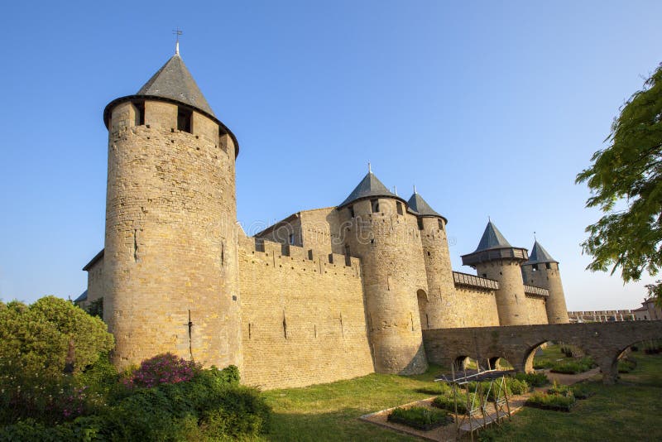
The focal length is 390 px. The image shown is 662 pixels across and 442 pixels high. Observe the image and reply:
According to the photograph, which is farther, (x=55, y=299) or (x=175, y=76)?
(x=175, y=76)

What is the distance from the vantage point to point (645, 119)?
595cm

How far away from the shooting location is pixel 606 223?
7.01 meters

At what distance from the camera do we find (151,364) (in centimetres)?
992

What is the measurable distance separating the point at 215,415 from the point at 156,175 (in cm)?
672

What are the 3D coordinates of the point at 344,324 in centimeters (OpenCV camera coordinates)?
(66, 502, 1906)

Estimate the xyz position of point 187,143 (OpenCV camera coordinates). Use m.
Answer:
(-4.43, -2.39, 12.18)

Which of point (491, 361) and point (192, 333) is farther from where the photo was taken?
point (491, 361)

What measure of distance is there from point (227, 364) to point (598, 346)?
590 inches

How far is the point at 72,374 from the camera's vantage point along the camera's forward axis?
29.8 ft

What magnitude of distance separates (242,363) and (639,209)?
11668mm

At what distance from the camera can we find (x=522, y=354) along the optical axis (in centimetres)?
1819

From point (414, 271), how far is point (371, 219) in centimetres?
377

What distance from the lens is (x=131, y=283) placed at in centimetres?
1055

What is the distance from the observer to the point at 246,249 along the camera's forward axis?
15734mm

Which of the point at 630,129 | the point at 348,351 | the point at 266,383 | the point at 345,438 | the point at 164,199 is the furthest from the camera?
the point at 348,351

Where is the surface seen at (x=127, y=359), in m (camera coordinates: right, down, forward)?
(-5.18, 3.54, 10.06)

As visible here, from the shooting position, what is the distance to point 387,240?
21.2m

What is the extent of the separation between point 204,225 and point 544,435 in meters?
10.5

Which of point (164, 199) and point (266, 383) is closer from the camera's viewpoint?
point (164, 199)

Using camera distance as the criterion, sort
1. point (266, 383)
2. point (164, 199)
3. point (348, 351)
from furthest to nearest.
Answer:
point (348, 351) → point (266, 383) → point (164, 199)

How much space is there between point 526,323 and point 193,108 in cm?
3011

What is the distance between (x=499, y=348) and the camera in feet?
62.1
